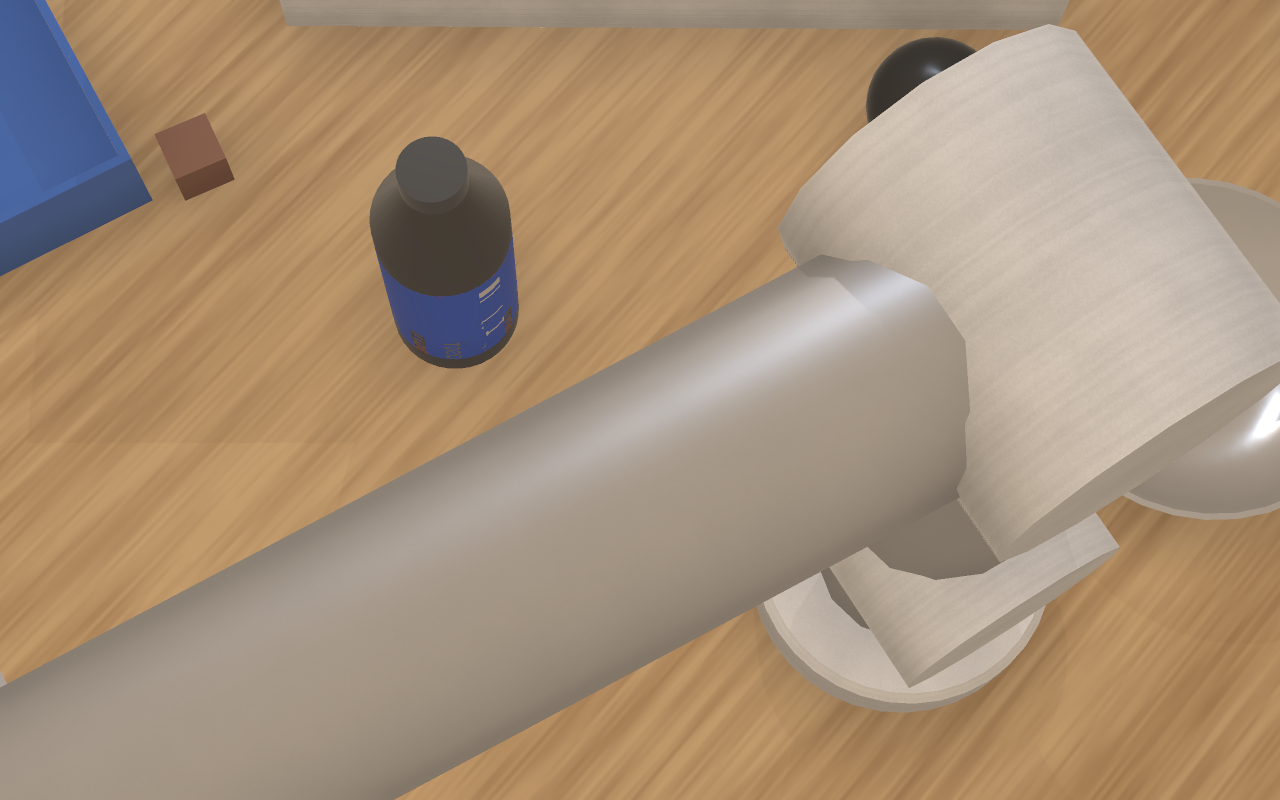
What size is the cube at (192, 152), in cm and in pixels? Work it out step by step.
Real size: about 3.5 cm
Edges: (180, 123), (209, 189)
Apparent size = sqrt((209 - 180)^2 + (189 - 123)^2) = 72 px
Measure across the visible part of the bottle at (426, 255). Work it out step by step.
Real size: about 5.9 cm
Edges: (379, 263), (512, 241)
Apparent size = sqrt((512 - 379)^2 + (263 - 241)^2) = 135 px
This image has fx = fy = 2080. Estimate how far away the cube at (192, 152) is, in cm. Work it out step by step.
Depth = focal length * real size / apparent size = 2080 * 3.5 / 72 = 101.1 cm
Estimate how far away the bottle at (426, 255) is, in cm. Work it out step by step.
Depth = focal length * real size / apparent size = 2080 * 5.9 / 135 = 90.9 cm
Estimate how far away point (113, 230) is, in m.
1.038
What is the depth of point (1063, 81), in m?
0.575
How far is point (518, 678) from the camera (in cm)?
56.6
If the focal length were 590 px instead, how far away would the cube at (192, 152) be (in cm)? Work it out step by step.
Depth = focal length * real size / apparent size = 590 * 3.5 / 72 = 28.7 cm
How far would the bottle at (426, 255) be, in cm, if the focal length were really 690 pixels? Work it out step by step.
Depth = focal length * real size / apparent size = 690 * 5.9 / 135 = 30.2 cm
